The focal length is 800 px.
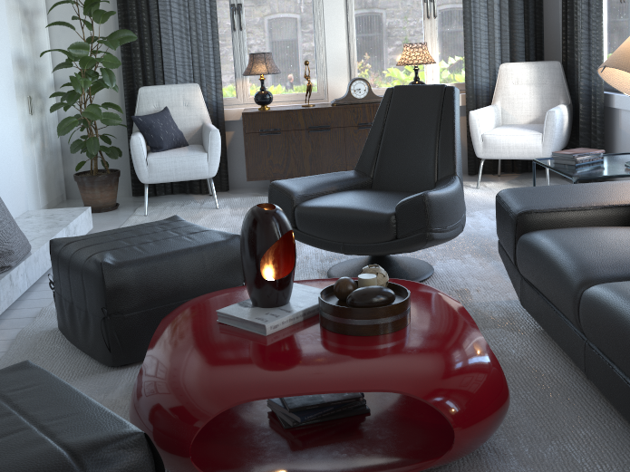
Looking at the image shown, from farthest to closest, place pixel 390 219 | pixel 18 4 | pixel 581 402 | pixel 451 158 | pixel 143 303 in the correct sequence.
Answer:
1. pixel 18 4
2. pixel 451 158
3. pixel 390 219
4. pixel 143 303
5. pixel 581 402

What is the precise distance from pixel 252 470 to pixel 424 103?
221 centimetres

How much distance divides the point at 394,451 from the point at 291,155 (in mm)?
3648

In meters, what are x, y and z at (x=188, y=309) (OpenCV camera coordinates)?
(-0.38, 0.22, 2.40)

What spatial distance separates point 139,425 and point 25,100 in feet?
12.6

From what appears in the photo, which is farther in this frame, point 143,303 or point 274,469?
point 143,303

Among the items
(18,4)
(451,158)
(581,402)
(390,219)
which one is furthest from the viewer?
(18,4)

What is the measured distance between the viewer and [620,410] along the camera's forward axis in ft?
6.96

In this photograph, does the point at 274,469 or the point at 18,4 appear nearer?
the point at 274,469

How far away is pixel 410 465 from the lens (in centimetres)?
198

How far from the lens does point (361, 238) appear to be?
3.31 metres

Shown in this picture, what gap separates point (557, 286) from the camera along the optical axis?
2.47 metres

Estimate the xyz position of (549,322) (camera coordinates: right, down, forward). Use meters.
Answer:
(0.76, 0.28, 2.65)

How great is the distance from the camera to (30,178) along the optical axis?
17.2 ft

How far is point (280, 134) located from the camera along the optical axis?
5498 millimetres

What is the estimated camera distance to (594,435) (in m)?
2.11

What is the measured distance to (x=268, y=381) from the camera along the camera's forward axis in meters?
1.88

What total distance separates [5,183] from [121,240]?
6.25ft

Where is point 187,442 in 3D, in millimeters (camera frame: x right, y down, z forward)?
(-285, 458, 1828)

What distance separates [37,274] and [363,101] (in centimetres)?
262

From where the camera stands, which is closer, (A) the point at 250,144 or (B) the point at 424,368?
(B) the point at 424,368

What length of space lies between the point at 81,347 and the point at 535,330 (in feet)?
5.28

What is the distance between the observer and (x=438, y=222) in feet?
10.4
